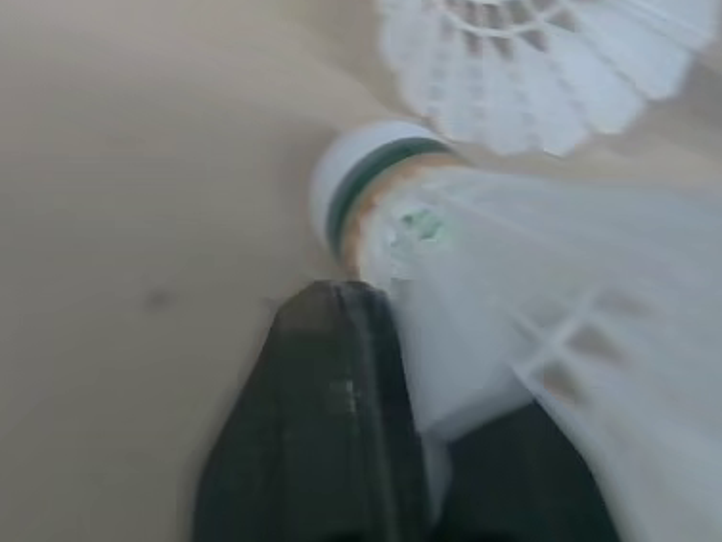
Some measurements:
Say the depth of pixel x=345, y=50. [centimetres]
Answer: about 15.9 cm
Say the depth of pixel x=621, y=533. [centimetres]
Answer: about 6.3 cm
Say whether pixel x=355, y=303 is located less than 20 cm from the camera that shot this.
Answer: yes
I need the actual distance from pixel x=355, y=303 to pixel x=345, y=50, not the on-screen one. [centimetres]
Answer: about 9.4 cm
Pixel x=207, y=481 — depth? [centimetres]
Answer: about 6.3 cm
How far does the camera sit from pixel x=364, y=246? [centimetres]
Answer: about 10.9 cm
